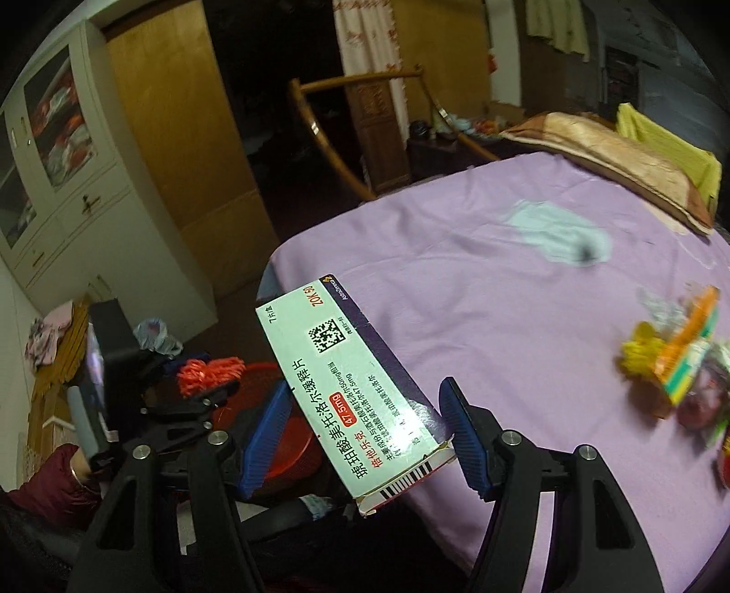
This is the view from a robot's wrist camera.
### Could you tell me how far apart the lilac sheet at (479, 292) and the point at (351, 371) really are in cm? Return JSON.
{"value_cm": 18.0}

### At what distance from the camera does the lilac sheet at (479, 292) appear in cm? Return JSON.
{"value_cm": 25.1}

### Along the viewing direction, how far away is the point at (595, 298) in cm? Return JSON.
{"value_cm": 22.5}

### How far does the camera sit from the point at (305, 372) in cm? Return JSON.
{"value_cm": 11.7}

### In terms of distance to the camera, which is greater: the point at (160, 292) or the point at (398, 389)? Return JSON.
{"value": "point at (160, 292)"}

